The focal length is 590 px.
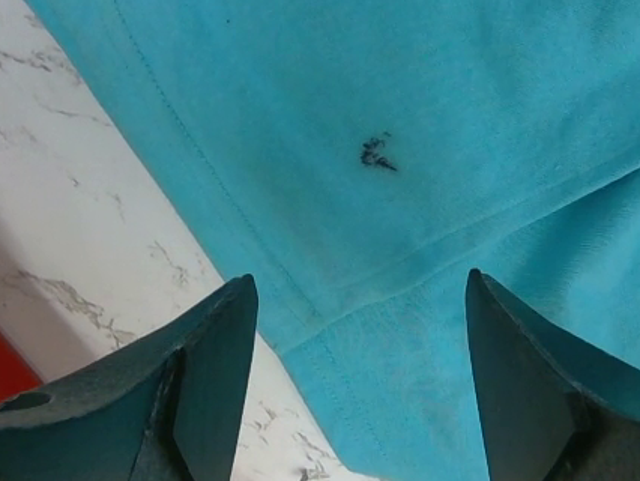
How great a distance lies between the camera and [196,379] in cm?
10.0

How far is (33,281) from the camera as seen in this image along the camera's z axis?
0.753 ft

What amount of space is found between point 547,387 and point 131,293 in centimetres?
17.0

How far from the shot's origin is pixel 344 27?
15.8cm

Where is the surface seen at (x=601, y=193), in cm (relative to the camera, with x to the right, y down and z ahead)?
(7.9, -1.3, 15.8)

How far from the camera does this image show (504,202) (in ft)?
0.548

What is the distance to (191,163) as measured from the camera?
0.619 feet

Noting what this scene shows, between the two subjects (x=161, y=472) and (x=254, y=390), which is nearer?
(x=161, y=472)

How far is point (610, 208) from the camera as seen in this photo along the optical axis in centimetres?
16.0

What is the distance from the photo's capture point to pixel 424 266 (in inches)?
7.21

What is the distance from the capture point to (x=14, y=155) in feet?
0.675

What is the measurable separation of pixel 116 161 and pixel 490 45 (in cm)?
12.3

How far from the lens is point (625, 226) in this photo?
0.161 metres

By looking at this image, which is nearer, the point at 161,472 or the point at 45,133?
the point at 161,472

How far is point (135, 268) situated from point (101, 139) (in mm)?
47

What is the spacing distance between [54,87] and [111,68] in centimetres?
2.3

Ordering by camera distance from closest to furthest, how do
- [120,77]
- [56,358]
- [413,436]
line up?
[120,77]
[413,436]
[56,358]

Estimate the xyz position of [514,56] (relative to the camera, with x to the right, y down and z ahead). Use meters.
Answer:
(0.051, -0.048, 0.149)

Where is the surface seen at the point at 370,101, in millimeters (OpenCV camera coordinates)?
(14, -39, 165)

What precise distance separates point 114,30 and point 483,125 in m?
0.110

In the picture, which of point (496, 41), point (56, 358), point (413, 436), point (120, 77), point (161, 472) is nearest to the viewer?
point (161, 472)

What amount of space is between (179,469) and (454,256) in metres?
0.111
